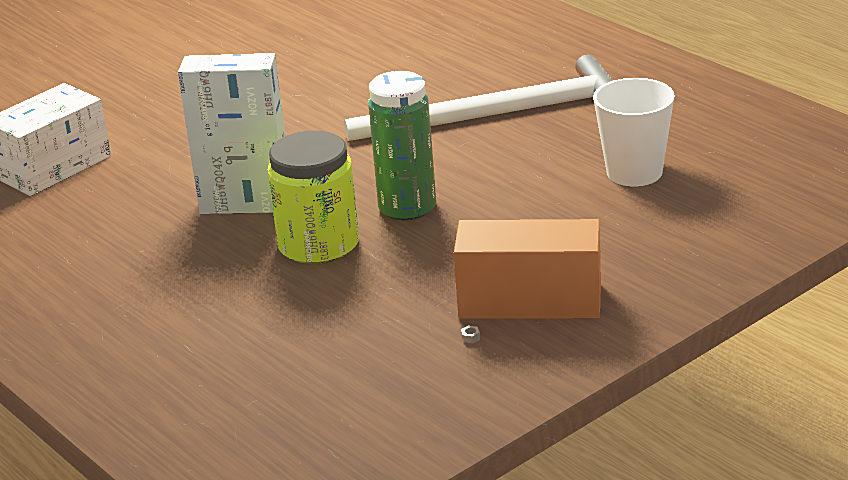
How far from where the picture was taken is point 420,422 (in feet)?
5.255

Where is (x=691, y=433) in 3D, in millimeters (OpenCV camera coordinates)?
(380, 275, 2591)

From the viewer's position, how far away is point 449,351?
169.1 centimetres

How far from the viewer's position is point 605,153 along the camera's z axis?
1.924 metres

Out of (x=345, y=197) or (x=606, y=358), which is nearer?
(x=606, y=358)

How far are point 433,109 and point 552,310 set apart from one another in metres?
0.414

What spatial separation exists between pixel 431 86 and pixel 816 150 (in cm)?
46.6

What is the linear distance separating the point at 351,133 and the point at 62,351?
18.16 inches

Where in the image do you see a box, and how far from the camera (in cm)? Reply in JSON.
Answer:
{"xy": [51, 138], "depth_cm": 199.4}

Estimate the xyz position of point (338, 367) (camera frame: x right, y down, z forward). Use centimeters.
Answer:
(-7.9, 11.8, 168.2)

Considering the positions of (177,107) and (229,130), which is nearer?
(229,130)

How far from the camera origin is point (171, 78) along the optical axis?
87.66 inches

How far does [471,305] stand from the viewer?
1.726 m

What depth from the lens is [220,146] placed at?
1893 millimetres

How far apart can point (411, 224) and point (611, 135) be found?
228 mm

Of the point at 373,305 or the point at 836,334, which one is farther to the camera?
the point at 836,334

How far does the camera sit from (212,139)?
1.890 m

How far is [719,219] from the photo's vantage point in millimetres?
1857
